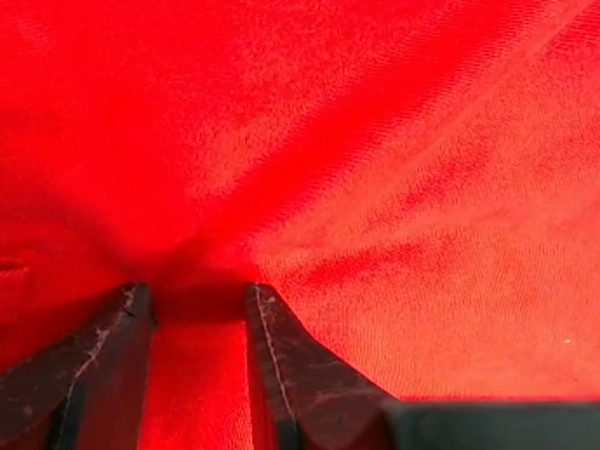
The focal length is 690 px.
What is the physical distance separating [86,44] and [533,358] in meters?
0.14

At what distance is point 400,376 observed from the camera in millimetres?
176

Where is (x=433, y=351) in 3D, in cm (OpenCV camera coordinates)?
(3.3, 3.2, 17.8)

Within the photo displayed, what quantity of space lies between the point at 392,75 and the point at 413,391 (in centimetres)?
8.2

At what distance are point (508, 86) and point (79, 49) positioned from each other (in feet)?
0.32

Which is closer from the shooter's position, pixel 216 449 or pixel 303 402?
pixel 303 402

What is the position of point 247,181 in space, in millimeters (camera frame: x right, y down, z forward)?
(-11, -9, 144)

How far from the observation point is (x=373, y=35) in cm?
14.2

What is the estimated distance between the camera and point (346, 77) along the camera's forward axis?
14.3 cm

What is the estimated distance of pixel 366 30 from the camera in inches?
5.55

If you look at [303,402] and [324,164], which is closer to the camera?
[303,402]

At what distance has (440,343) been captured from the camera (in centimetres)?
17.8

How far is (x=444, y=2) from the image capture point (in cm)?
14.5

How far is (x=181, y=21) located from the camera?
0.13 meters

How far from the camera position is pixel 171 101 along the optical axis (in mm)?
132

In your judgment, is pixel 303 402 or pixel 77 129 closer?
pixel 303 402

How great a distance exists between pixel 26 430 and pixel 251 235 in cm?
8.6

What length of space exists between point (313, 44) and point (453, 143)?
0.138 feet

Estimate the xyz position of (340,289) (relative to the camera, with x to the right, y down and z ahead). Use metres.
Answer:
(0.009, 0.015, 0.162)

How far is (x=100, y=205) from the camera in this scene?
0.444 ft

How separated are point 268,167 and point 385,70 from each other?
3.2cm
